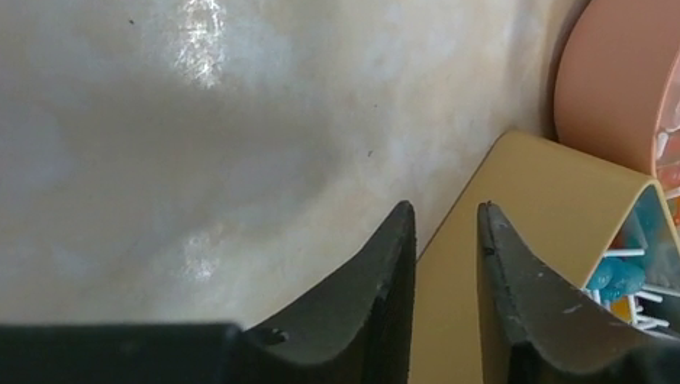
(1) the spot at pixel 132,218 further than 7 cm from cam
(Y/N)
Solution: Y
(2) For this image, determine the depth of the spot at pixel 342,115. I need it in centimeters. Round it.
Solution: 16 cm
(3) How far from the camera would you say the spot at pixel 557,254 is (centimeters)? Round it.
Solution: 17 cm
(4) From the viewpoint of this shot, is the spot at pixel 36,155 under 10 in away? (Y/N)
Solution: Y
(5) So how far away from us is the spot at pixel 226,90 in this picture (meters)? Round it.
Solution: 0.13 m
